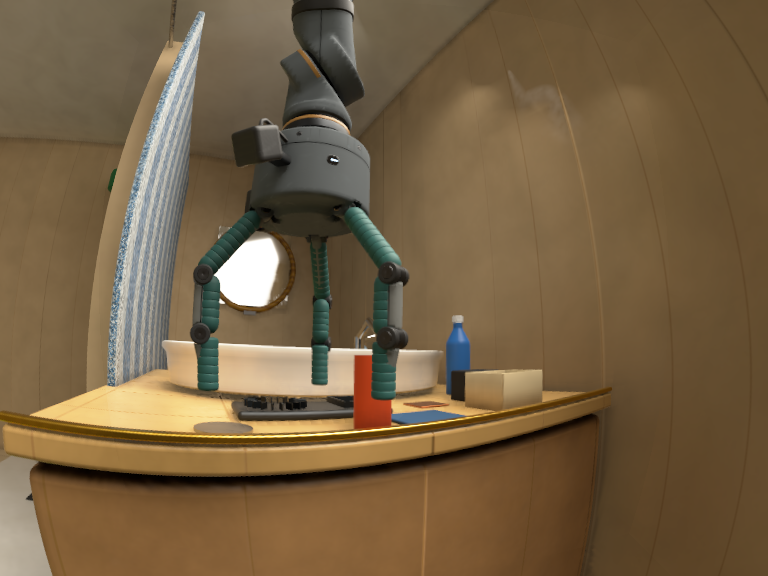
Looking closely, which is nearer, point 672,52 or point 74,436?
point 74,436

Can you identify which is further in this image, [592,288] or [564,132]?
[564,132]

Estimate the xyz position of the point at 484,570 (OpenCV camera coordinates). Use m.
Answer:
(0.200, 0.563, 0.550)

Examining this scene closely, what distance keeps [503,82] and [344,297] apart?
1.79 metres

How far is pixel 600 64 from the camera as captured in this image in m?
0.91

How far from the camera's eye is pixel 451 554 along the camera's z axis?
1.712ft

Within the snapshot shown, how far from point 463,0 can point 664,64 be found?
1.14 m

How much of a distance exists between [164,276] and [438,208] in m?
1.50

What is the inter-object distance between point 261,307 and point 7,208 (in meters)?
2.57

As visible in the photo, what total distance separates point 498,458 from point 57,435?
696 mm

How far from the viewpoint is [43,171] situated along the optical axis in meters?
2.04

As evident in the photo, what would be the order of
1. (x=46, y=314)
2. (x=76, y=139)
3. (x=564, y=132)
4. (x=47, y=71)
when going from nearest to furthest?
1. (x=564, y=132)
2. (x=47, y=71)
3. (x=46, y=314)
4. (x=76, y=139)

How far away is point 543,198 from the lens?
1.15 metres

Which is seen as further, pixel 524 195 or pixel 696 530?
pixel 524 195

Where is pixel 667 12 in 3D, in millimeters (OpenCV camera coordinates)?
(884, -859, 643)

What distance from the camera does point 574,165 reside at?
1.03 metres

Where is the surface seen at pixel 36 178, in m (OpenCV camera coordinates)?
(-2.998, -0.945, 1.999)

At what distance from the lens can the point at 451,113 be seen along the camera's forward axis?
1653 mm

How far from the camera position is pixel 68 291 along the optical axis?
2.10 m

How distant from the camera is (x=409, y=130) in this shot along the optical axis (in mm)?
2010

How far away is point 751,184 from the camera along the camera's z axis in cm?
52.3

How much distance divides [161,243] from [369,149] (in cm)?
159.9

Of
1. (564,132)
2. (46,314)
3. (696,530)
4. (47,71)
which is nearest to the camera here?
(696,530)
